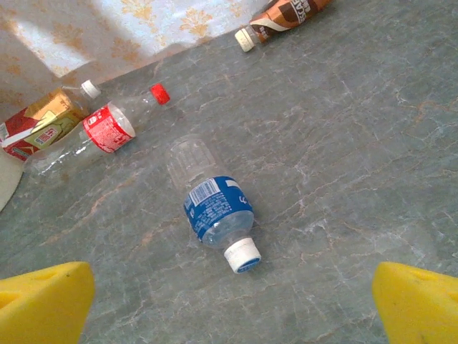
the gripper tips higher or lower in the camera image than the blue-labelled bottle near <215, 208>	lower
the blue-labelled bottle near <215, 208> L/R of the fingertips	left
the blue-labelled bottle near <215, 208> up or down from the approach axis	down
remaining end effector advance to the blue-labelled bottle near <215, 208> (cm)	16
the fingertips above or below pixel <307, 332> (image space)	above
